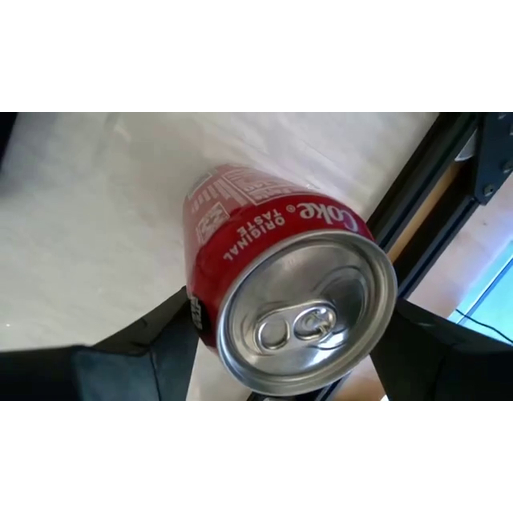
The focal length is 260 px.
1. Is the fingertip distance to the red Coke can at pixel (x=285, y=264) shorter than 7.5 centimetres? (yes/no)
Yes
